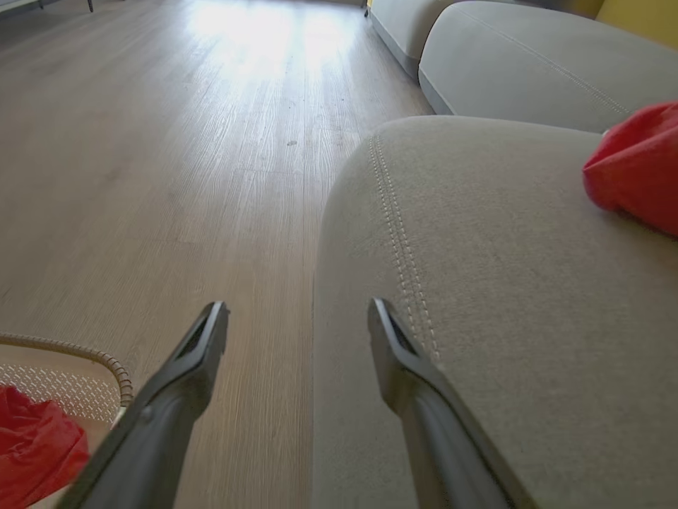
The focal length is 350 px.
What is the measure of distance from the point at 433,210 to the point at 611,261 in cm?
10.8

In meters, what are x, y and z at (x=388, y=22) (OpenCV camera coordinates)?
(0.246, -1.156, 1.775)

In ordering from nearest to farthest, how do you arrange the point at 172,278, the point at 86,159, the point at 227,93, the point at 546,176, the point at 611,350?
the point at 611,350 → the point at 546,176 → the point at 172,278 → the point at 86,159 → the point at 227,93

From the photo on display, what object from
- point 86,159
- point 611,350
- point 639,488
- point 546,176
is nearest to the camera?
point 639,488

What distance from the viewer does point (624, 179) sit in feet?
0.774

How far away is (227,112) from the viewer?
1.127m

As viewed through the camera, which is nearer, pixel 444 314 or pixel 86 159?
pixel 444 314

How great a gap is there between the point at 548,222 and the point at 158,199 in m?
0.754

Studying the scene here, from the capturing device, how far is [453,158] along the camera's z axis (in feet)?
1.054

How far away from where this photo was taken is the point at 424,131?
364 millimetres

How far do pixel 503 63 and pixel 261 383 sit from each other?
2.934 ft

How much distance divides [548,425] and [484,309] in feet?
0.205

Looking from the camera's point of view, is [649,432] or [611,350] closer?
[649,432]

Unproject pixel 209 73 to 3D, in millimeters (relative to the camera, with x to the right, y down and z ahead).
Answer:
(-521, -730, 1357)

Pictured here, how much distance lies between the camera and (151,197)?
75.7 centimetres

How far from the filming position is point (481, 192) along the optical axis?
28.0 cm

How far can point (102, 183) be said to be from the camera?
767 mm

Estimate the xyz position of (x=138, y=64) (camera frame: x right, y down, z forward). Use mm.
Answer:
(-823, -784, 1341)

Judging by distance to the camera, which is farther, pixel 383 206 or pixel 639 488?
pixel 383 206

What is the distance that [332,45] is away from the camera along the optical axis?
1880 millimetres

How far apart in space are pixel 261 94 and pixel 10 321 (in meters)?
1.077

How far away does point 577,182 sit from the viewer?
0.290 m

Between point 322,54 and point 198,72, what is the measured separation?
673 millimetres
